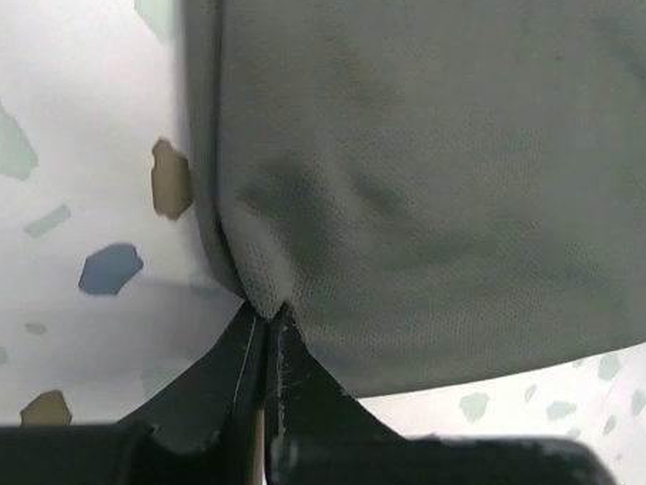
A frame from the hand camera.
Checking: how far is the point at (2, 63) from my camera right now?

Roughly 10.5 cm from the viewpoint.

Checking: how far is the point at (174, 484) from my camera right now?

Roughly 4.4 cm from the viewpoint.

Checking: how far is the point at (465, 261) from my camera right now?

Roughly 17.0 cm from the viewpoint.

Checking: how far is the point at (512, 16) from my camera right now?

Roughly 14.7 cm from the viewpoint.

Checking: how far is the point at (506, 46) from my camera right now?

Roughly 15.0 cm from the viewpoint.

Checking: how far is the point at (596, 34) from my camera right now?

Roughly 16.0 cm from the viewpoint.

